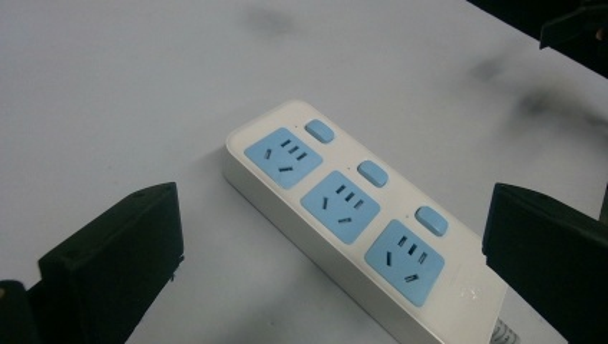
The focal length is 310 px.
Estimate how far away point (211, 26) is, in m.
0.291
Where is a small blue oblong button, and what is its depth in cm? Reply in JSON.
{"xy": [372, 174], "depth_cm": 18.7}
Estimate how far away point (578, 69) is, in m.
0.457
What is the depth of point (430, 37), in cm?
39.3
